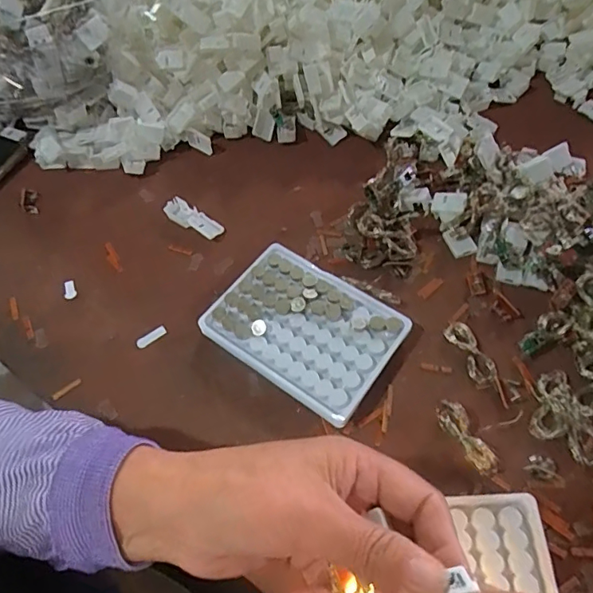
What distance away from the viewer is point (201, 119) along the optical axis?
1.597 feet

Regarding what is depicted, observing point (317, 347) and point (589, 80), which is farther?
point (589, 80)

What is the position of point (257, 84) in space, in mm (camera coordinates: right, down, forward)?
(-39, -211, 494)

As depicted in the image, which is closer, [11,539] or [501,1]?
[11,539]

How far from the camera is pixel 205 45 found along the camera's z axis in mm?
479

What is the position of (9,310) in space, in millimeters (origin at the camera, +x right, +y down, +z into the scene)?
(-234, 11, 407)

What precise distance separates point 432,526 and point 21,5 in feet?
1.711

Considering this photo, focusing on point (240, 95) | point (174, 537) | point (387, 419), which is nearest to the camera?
point (174, 537)

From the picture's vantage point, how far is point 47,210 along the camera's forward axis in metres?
0.466

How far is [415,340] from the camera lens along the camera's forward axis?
37.2 cm

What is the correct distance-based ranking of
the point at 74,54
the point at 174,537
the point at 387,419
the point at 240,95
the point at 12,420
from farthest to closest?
the point at 240,95
the point at 74,54
the point at 387,419
the point at 12,420
the point at 174,537

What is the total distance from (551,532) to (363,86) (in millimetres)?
403

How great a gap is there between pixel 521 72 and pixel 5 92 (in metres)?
0.523

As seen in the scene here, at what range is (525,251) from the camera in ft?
1.317

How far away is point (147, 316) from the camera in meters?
0.395

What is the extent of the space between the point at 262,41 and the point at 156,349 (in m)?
0.306

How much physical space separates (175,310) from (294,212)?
0.448 feet

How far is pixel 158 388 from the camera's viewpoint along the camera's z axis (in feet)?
1.186

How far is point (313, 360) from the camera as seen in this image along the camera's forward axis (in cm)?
35.3

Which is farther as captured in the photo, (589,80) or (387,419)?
(589,80)

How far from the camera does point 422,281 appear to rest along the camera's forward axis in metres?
0.402

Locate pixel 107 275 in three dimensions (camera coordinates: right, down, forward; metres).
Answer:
(-0.161, -0.018, 0.423)

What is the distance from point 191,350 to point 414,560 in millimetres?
230
